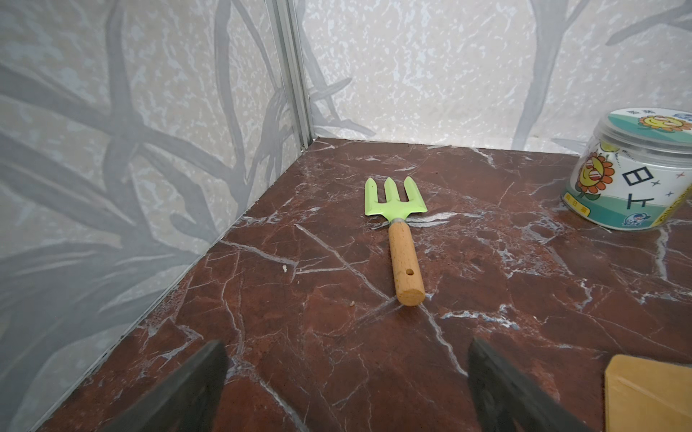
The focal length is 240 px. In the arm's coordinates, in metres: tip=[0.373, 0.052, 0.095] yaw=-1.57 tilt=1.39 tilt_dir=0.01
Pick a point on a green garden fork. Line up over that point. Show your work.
Green garden fork: at (395, 210)
Where the gripper would land: (356, 424)
Gap right in the picture ~ 0.052 m
Gap up in the picture ~ 0.176 m
Picture right, in the arm's axes = (cos(yaw), sin(yaw)) = (cos(-1.57), sin(-1.57)) = (0.001, -1.000)
Picture up, in the arm's axes = (-sin(yaw), cos(yaw)) = (1.000, 0.001)
Move = gap right * picture right + gap up * picture up = 0.052 * (0.001, -1.000) + 0.176 * (1.000, 0.001) = (0.176, -0.052) m
Target = tip + move = (0.373, 0.052) + (0.176, -0.052) = (0.549, 0.000) m
Length of the move = sqrt(0.176**2 + (-0.052)**2) = 0.184 m
Lined up to begin with (within 0.02 m)? 0.184 >= 0.02, so no
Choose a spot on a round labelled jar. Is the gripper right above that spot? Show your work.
Round labelled jar: at (630, 179)
Where the gripper would land: (356, 424)
Gap right in the picture ~ 0.254 m
Gap up in the picture ~ 0.143 m
Picture right, in the arm's axes = (cos(yaw), sin(yaw)) = (cos(-1.57), sin(-1.57)) = (0.001, -1.000)
Picture up, in the arm's axes = (-sin(yaw), cos(yaw)) = (1.000, 0.001)
Move = gap right * picture right + gap up * picture up = 0.254 * (0.001, -1.000) + 0.143 * (1.000, 0.001) = (0.143, -0.254) m
Target = tip + move = (0.373, 0.052) + (0.143, -0.254) = (0.516, -0.202) m
Length of the move = sqrt(0.143**2 + (-0.254)**2) = 0.291 m
Lined up (within 0.02 m)? 0.291 >= 0.02, so no
